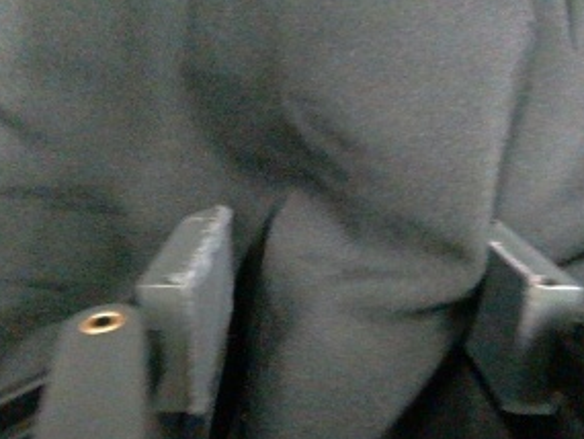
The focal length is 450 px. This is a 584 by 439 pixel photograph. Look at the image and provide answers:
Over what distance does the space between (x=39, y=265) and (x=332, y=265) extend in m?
0.061

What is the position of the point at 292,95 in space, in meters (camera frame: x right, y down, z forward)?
(0.000, -0.027, 0.097)

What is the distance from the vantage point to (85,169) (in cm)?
9.8

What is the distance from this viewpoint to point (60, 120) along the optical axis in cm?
9.9

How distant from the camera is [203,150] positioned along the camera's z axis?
0.335ft

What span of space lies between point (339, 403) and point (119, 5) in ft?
0.333

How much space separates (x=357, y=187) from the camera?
9.4cm

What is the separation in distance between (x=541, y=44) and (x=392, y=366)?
0.091m

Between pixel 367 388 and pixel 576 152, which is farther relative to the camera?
pixel 576 152

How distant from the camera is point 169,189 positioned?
9.8 cm

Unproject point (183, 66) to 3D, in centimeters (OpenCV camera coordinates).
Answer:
(-2.6, -3.7, 10.6)

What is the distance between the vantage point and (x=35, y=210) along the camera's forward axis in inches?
3.76

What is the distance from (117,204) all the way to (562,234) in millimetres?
102

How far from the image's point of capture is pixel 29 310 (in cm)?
8.9

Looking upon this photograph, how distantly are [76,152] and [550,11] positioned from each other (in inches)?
4.86

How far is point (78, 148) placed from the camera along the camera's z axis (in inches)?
3.89

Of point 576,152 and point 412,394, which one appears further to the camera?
point 576,152

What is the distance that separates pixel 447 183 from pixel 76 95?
0.084m

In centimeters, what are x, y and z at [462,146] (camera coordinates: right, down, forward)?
(3.5, -1.5, 9.1)

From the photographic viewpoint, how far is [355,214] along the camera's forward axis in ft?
0.309
